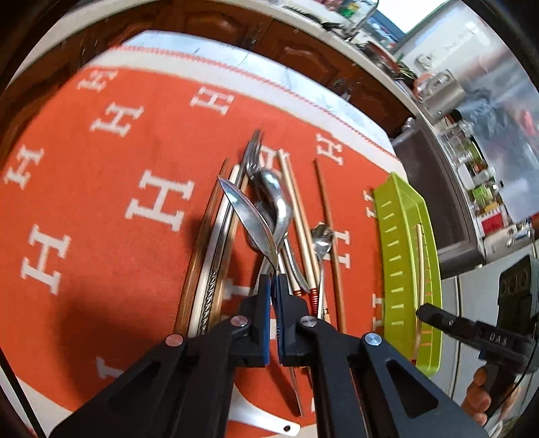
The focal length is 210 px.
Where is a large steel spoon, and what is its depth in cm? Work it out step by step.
Position in the image: (251, 221)
Edges: (244, 226), (261, 215)
Apparent size = sqrt((261 - 244)^2 + (226 - 215)^2) = 20 px
Actual size ≈ 1.1 cm
Distance from the camera = focal length * actual size / apparent size = 210 * 1.1 / 20 = 11.6 cm
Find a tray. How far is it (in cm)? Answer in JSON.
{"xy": [387, 243], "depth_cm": 23.0}
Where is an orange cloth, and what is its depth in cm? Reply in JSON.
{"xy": [100, 175], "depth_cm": 11.2}
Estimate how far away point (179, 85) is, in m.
0.177
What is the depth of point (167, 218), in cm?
12.9
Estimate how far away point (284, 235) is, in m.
0.147
